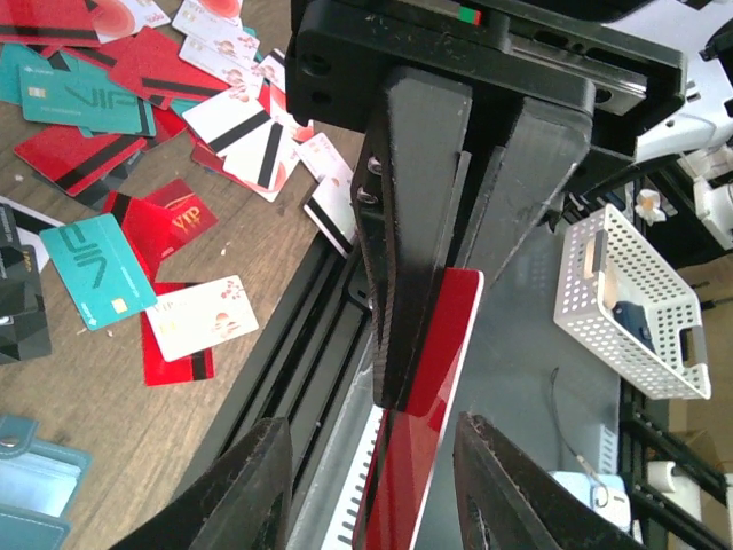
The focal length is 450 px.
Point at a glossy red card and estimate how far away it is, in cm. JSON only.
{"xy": [70, 159], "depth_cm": 36.5}
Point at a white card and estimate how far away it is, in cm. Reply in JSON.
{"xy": [197, 317], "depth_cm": 38.5}
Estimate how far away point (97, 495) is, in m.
0.308
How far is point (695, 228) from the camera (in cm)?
121.0
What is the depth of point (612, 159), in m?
0.129
